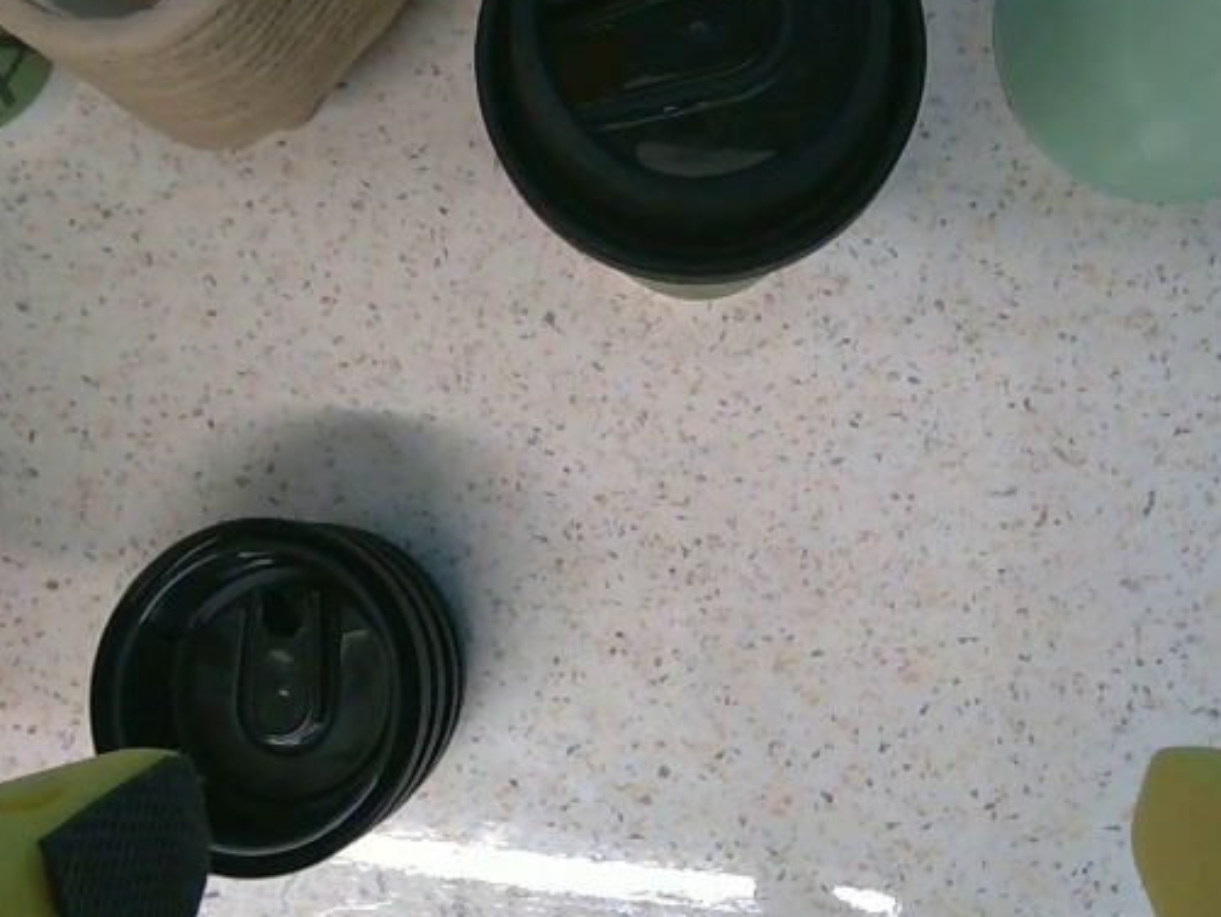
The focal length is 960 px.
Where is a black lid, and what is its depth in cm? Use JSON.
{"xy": [701, 32], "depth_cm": 17.9}
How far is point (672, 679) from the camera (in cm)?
29.3
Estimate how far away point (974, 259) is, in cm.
29.2
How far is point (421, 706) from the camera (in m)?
0.24
